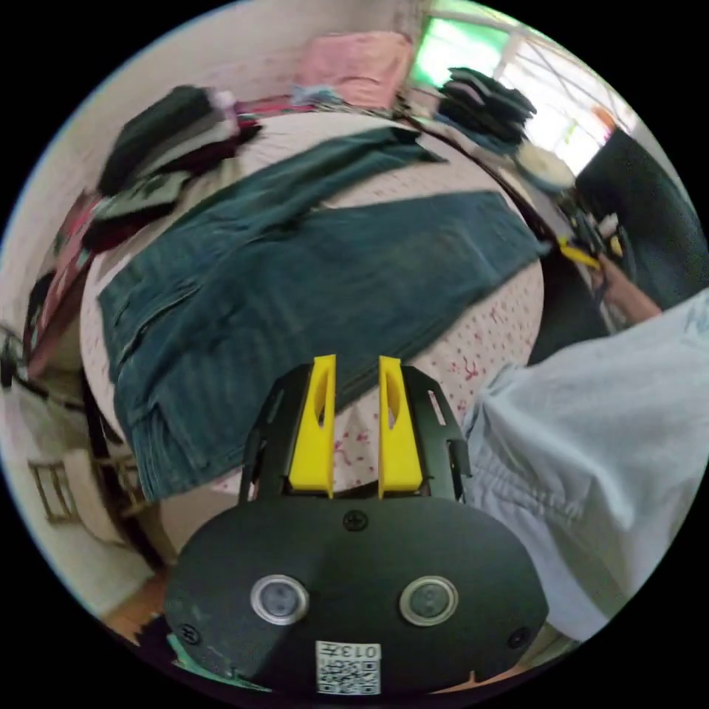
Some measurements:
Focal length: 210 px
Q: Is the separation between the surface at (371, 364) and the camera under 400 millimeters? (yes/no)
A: Yes
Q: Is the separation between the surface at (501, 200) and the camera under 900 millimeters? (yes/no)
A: Yes
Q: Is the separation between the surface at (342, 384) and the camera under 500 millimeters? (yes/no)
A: Yes
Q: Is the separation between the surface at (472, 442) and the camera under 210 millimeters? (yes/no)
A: No
